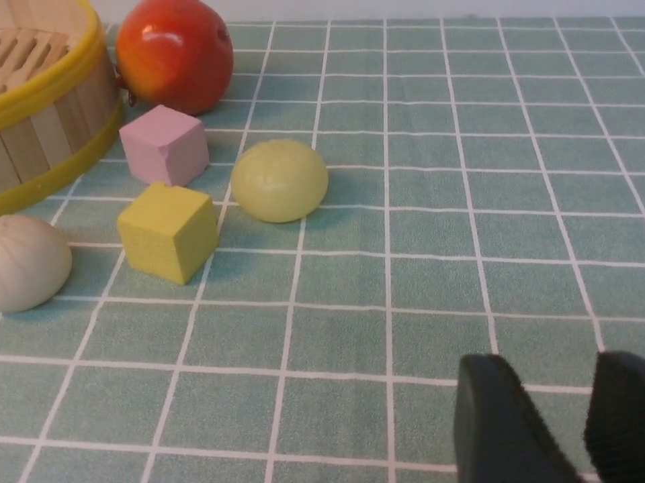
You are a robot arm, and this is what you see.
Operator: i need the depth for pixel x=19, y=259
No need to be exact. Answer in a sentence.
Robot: Pixel x=19, y=259 sits 11 inches from the camera.
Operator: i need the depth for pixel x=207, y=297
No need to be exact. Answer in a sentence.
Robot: Pixel x=207, y=297 sits 12 inches from the camera.
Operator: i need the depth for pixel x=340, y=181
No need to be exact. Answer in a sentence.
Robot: Pixel x=340, y=181 sits 15 inches from the camera.
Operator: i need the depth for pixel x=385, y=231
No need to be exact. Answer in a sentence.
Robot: Pixel x=385, y=231 sits 13 inches from the camera.
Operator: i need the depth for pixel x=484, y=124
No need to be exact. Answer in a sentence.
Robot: Pixel x=484, y=124 sits 16 inches from the camera.
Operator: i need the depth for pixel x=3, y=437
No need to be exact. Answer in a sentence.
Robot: Pixel x=3, y=437 sits 10 inches from the camera.
